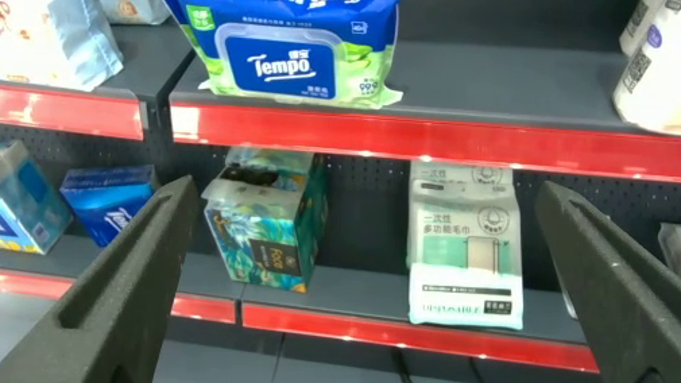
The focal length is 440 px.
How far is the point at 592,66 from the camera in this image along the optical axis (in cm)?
46.3

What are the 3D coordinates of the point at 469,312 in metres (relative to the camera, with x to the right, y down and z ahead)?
(0.191, 0.179, 0.647)

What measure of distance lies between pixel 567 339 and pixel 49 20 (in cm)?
74.6

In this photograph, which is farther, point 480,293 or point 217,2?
point 480,293

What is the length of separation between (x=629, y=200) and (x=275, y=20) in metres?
0.687

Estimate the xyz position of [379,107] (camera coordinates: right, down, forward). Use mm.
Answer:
(36, -76, 410)

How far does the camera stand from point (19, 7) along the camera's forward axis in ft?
1.239

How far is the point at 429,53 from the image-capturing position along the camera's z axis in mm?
482

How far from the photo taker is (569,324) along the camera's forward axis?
2.212 feet

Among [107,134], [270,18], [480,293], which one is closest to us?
[270,18]

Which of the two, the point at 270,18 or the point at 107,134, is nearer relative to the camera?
the point at 270,18

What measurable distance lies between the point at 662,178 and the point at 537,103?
128 mm

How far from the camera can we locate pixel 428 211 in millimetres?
694

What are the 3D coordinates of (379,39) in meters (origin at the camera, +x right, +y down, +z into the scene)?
(0.031, -0.117, 0.352)

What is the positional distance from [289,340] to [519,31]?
2.505ft

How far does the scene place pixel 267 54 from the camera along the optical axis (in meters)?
0.370

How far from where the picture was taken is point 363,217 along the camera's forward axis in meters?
0.794

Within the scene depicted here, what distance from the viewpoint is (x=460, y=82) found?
1.441ft

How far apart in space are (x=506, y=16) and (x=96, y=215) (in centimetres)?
64.7

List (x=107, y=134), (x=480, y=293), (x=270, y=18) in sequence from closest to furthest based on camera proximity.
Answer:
(x=270, y=18), (x=107, y=134), (x=480, y=293)

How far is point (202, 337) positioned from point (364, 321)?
49.4 cm

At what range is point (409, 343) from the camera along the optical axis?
2.190 feet

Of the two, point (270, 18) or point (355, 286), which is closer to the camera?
point (270, 18)
